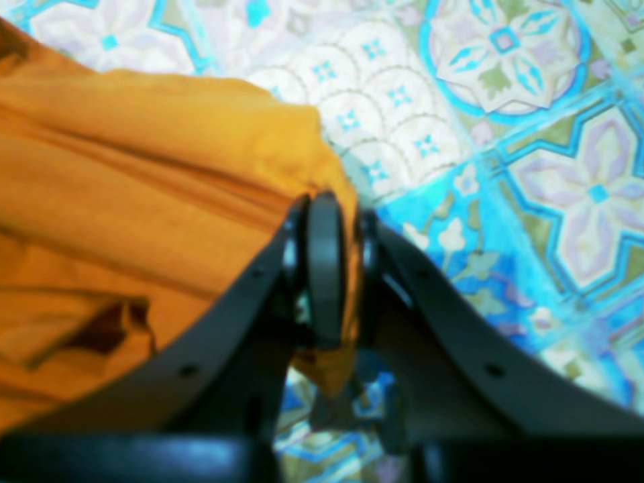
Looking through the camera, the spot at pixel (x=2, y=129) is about 15.0 cm away.
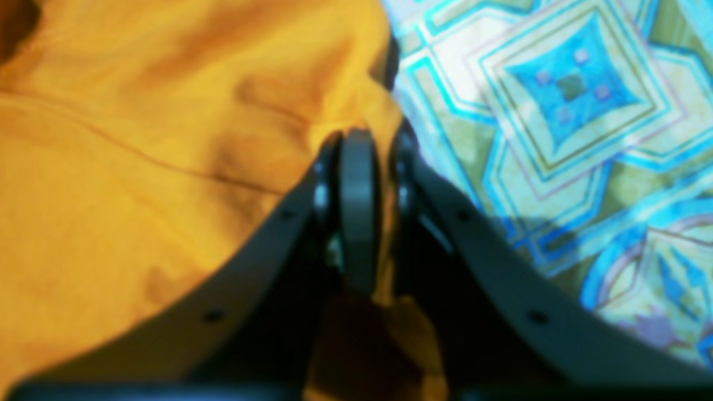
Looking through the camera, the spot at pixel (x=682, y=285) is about 11.4 cm away.
